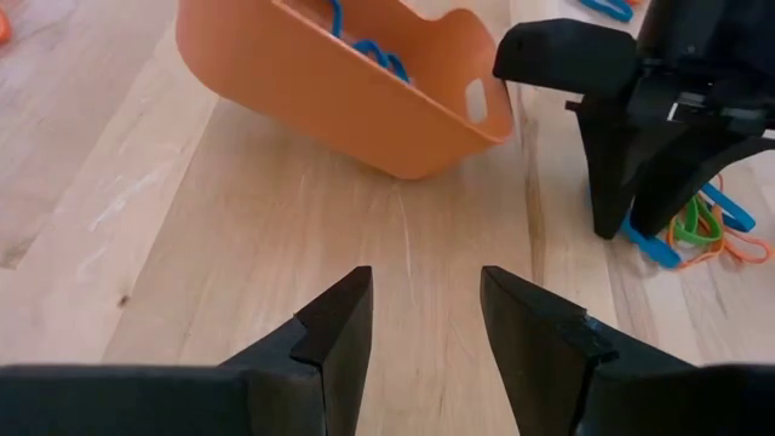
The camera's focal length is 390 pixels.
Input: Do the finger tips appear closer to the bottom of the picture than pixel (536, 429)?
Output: No.
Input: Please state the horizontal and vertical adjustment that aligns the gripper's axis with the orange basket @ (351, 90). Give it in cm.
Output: It's 2.6cm left and 5.1cm up in the gripper's frame.
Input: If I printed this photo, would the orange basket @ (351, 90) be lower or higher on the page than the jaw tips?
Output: The orange basket @ (351, 90) is higher in the photo.
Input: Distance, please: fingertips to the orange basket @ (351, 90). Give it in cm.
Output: Looks like 8.9cm.
